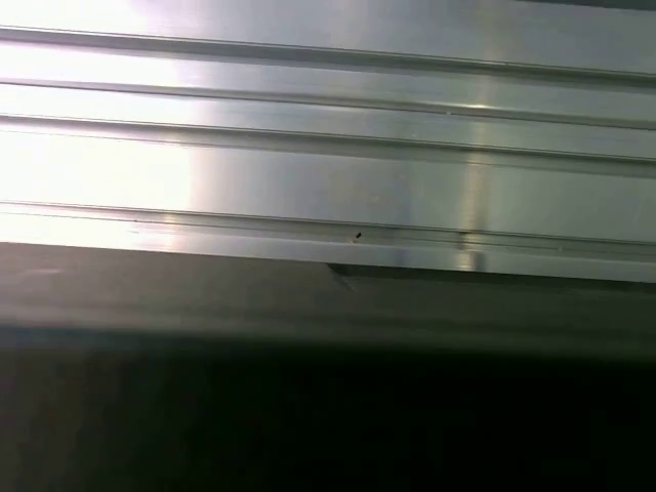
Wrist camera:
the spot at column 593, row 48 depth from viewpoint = 177 millimetres
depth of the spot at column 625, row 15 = 176 millimetres
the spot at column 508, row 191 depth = 191 millimetres
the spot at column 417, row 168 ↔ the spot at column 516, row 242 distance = 58 millimetres
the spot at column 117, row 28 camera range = 176 millimetres
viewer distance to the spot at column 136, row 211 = 189 millimetres
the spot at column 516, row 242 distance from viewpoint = 192 millimetres
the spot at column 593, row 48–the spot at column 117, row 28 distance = 209 millimetres
